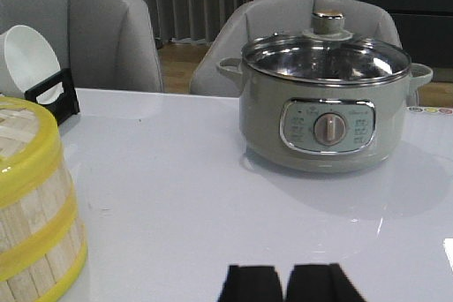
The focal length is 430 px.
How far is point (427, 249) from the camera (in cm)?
48.1
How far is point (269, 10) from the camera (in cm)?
95.8
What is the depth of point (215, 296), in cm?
41.4
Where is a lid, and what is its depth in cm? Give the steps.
Position in the image: (332, 56)
Edge pixels: (260, 38), (410, 60)
Size in the image = sqrt((410 - 260)^2 + (60 - 38)^2) = 152 px
Physical size: about 22.1 cm
Distance = focal length * physical size / size in the image = 430 * 22.1 / 152 = 62.5 cm
